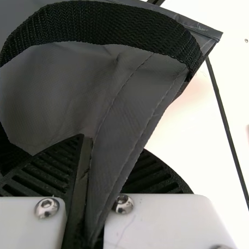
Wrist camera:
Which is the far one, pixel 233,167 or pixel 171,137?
Pixel 233,167.
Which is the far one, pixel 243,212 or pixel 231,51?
Pixel 231,51.
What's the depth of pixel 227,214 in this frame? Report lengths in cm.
48.7 cm.
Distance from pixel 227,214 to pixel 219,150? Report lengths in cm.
14.2 cm.
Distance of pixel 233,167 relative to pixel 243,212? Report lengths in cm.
10.3 cm.
